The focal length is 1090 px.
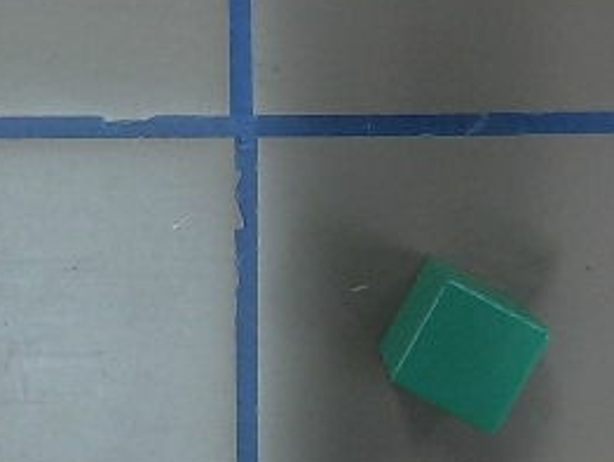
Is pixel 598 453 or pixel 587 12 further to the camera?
pixel 598 453

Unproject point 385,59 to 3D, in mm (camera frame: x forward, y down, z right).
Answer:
(482, -76, 35)

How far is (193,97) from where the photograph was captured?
481mm

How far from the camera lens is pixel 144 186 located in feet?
1.596

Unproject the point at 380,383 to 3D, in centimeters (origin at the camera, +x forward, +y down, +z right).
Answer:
(50.7, 7.0, 3.3)

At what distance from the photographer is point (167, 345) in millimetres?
499

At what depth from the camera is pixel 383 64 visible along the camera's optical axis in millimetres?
483

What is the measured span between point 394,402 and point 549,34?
0.179 meters

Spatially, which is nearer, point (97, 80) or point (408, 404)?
point (97, 80)

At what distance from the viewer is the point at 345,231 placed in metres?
0.494

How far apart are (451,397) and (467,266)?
0.069 metres

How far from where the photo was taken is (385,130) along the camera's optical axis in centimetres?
48.7

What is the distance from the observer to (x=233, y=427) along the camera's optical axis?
507 millimetres

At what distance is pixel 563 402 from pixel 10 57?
11.63 inches

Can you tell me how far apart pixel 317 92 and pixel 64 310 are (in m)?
0.153

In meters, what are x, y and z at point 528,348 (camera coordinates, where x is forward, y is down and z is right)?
(0.453, 0.047, 0.089)

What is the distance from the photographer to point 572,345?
1.665 ft

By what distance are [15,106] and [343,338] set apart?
18.2 centimetres

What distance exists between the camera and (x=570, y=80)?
488 mm

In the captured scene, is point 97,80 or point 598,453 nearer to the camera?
point 97,80

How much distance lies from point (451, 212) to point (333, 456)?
0.125 meters
